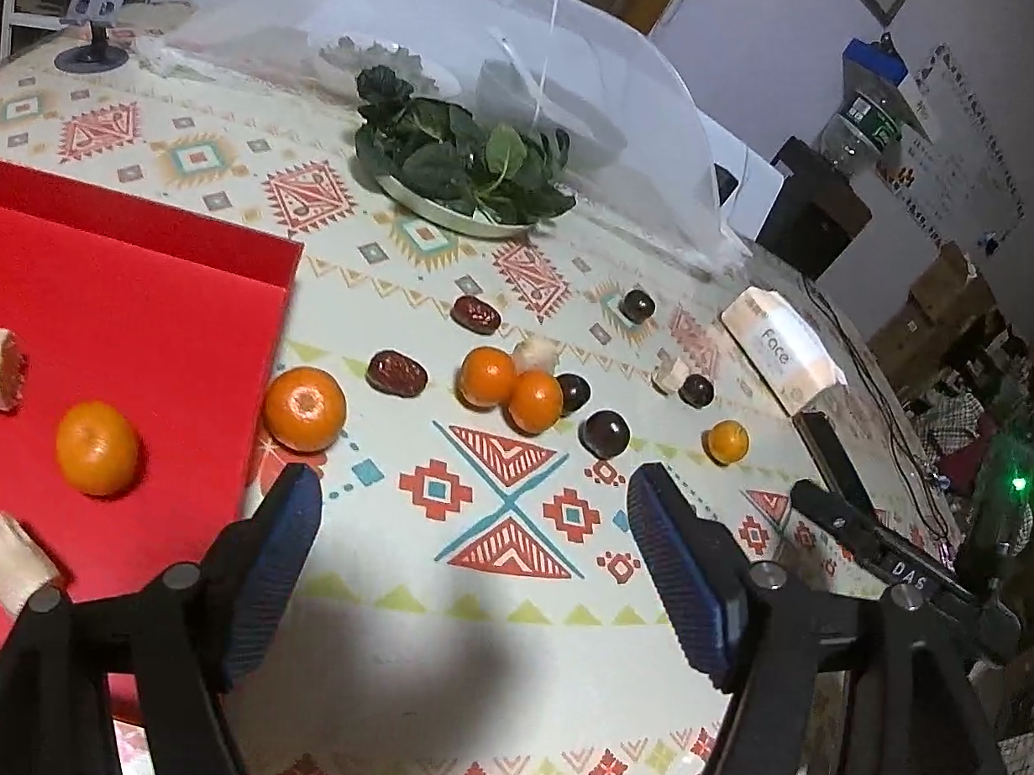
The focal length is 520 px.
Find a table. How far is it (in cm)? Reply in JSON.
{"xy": [396, 646], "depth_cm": 17.9}
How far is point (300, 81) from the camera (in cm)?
44.5
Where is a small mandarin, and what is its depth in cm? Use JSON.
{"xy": [726, 442], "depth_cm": 34.1}
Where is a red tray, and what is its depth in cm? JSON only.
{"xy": [60, 235], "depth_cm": 22.1}
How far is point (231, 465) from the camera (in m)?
0.197
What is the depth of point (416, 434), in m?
0.258
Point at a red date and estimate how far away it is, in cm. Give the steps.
Location: (398, 374)
Opposite edges: (369, 363), (425, 387)
Span in the image = √((425 - 369)² + (387 - 363)²) = 61 px
True span ≈ 3.2 cm
Distance = focal length × true span / span in the image = 520 × 3.2 / 61 = 27.3 cm
